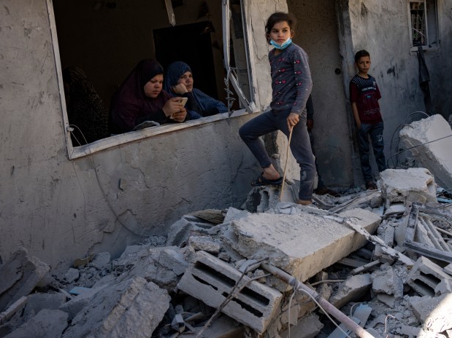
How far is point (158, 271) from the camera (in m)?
3.160
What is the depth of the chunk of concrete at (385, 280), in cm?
343.7
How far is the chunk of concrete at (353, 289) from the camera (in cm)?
341.0
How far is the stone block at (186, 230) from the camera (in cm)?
397.1
